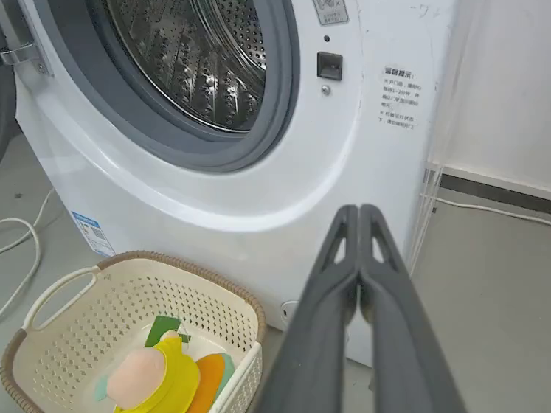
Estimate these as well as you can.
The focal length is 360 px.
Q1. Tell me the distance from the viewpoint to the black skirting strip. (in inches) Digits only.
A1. 29.6

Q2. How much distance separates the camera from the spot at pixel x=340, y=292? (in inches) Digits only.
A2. 3.1

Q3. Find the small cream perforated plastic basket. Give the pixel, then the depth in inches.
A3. x=123, y=302, 25.8 inches

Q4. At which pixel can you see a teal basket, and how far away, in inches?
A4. no teal basket visible

